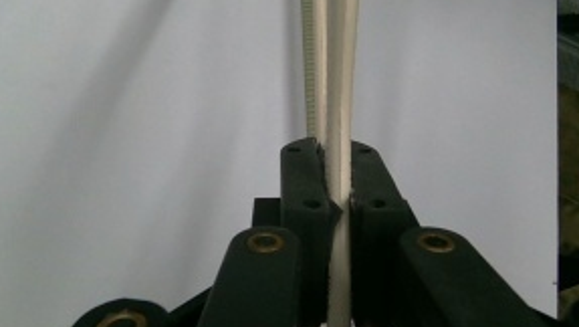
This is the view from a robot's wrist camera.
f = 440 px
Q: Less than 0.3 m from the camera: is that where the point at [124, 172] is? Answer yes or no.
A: Yes.
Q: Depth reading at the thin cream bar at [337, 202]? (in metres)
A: 0.092 m.
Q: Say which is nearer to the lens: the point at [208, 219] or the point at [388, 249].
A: The point at [388, 249].
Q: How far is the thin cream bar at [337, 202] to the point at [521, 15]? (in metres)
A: 0.222 m.
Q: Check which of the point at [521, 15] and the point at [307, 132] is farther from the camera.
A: The point at [521, 15].
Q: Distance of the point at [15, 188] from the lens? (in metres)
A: 0.149 m.
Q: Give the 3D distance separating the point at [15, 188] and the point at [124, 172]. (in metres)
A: 0.035 m.
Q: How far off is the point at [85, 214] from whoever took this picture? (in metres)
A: 0.151 m.
